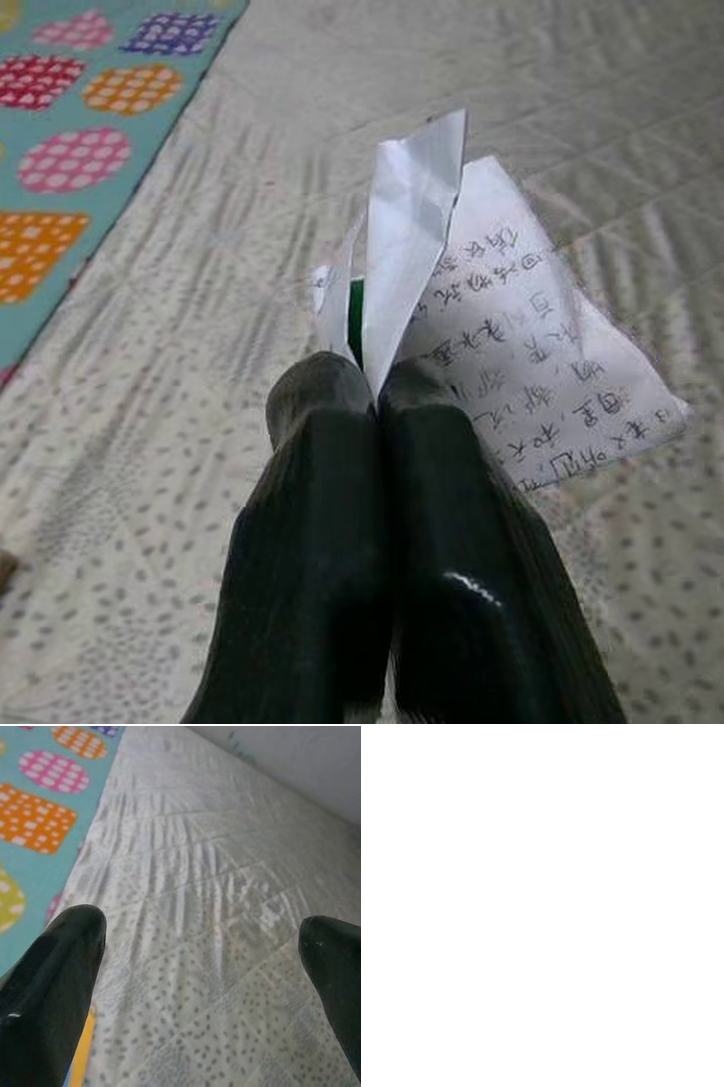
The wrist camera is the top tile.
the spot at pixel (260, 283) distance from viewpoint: 21.3 inches
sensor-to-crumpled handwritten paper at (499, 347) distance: 4.6 inches
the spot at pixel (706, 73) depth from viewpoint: 32.2 inches
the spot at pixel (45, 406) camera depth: 17.7 inches
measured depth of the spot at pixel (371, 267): 3.9 inches
